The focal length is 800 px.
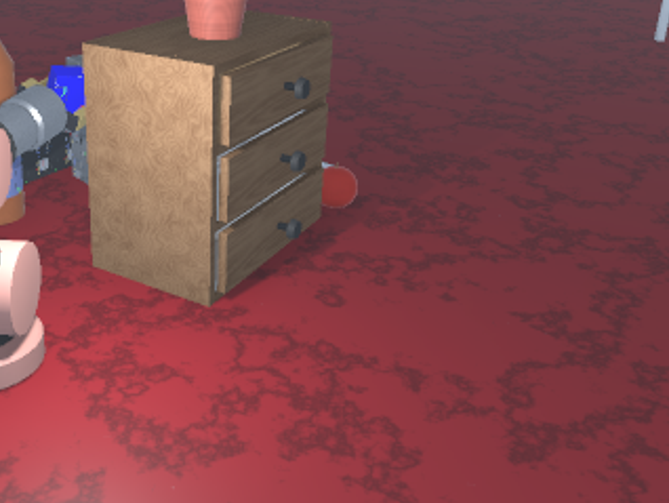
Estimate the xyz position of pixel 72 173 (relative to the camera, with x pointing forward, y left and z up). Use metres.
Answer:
(1.310, 0.440, 0.129)

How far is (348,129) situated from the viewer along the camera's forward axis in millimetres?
1612

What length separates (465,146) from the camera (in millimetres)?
1566

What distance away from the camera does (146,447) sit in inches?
29.50

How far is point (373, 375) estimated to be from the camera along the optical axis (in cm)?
88.5

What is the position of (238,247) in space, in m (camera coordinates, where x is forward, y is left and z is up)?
(0.979, 0.116, 0.005)

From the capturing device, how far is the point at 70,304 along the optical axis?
3.120 ft

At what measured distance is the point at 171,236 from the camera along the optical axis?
958 millimetres

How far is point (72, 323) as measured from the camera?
91.6 cm

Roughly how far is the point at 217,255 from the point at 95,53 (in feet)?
0.921

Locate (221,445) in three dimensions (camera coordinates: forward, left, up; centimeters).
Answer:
(76.4, 10.6, -18.0)

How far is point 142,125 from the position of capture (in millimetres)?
911

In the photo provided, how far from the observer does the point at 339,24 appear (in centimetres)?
255.4

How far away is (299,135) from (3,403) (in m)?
0.500
